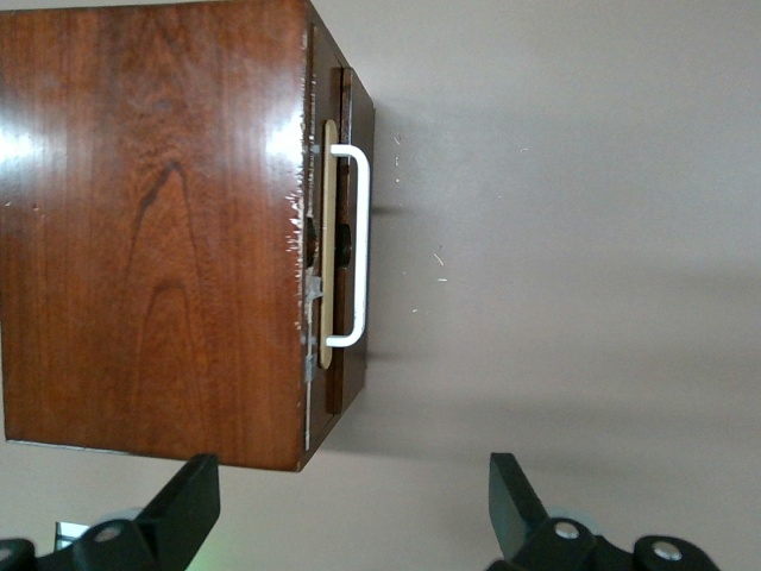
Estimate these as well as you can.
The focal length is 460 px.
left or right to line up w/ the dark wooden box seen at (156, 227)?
Left
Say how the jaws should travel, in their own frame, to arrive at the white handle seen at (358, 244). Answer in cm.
Left by 1.1 cm; up by 8.1 cm; forward by 21.9 cm
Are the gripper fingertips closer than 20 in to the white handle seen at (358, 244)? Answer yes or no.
Yes
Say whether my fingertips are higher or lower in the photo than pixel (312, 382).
Lower
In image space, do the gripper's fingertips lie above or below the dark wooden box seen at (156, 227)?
Below
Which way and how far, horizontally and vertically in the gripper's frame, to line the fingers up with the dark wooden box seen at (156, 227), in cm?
Left by 16.2 cm; up by 9.3 cm
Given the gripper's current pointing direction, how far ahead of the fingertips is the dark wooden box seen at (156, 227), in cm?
19.0 cm
